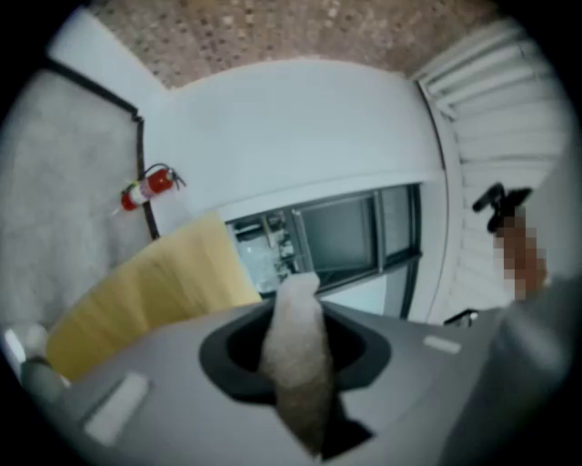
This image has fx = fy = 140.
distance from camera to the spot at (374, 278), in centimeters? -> 134.2
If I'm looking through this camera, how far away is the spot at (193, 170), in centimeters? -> 70.8
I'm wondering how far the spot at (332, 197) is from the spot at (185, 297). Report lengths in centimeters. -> 113.1
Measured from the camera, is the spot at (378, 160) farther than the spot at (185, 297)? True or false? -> True.
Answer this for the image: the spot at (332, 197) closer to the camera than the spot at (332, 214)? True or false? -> True.
